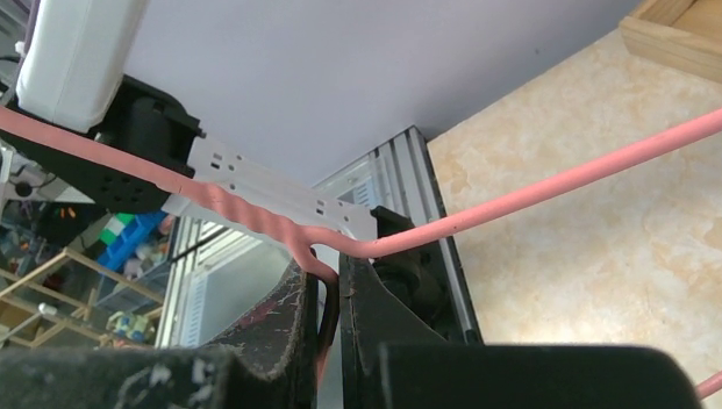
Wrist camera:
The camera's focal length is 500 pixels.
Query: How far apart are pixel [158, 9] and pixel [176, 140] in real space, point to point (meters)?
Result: roughly 0.31 m
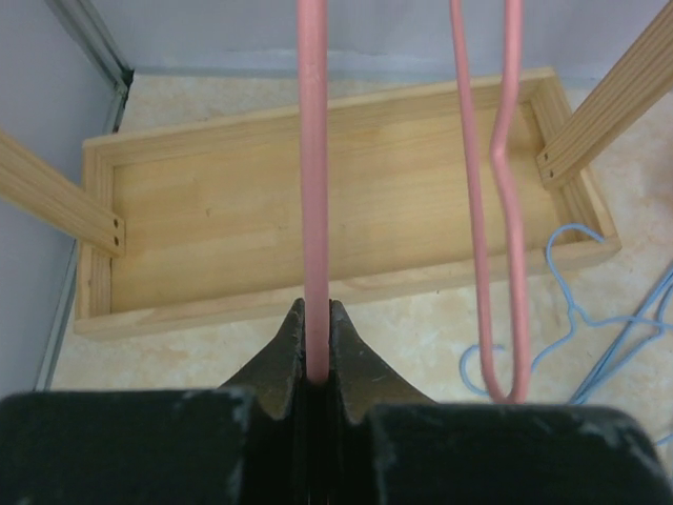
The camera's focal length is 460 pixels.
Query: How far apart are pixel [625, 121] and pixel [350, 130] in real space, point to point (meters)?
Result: roughly 0.29 m
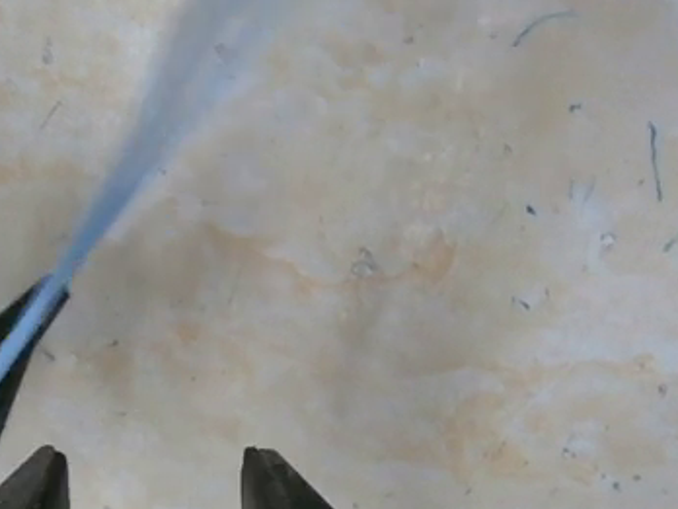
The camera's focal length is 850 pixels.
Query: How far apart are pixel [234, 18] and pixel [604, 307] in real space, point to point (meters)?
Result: roughly 0.16 m
